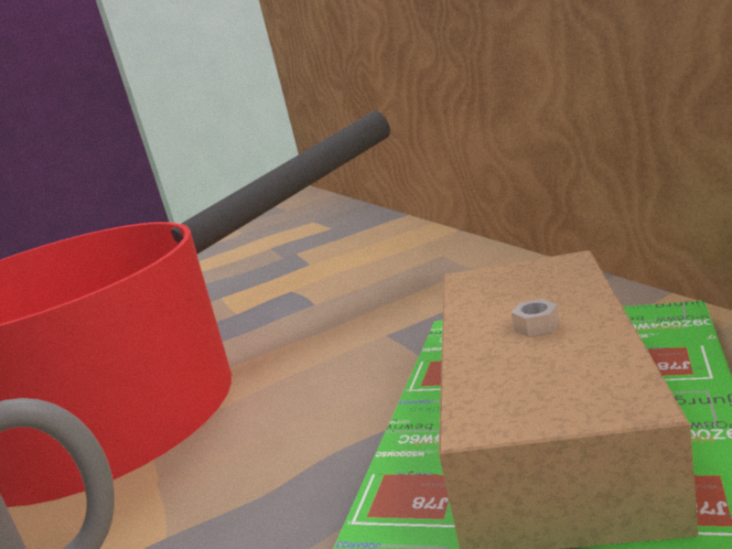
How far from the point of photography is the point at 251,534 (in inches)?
11.18

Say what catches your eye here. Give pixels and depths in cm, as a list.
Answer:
- box [556,416]: 21.9 cm
- nut [535,317]: 27.1 cm

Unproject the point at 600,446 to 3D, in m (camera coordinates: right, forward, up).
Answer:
(0.071, 0.208, -0.052)

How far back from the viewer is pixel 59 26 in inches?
118.18

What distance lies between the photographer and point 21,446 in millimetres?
330

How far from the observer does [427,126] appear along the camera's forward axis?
0.597m

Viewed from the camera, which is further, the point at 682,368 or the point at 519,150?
the point at 519,150

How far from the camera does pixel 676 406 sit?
0.691ft

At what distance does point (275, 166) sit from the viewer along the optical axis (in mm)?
2487

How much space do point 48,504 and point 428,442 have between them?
0.634ft

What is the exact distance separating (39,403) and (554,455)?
172 mm

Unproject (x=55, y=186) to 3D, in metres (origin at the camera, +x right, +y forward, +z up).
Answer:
(-1.434, 3.167, 0.408)

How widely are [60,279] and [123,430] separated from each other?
0.170 m

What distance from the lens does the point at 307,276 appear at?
581mm

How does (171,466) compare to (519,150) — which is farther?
(519,150)

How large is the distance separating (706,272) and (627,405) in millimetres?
194

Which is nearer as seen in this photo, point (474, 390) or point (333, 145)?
point (474, 390)

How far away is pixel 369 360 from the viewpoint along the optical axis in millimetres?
408
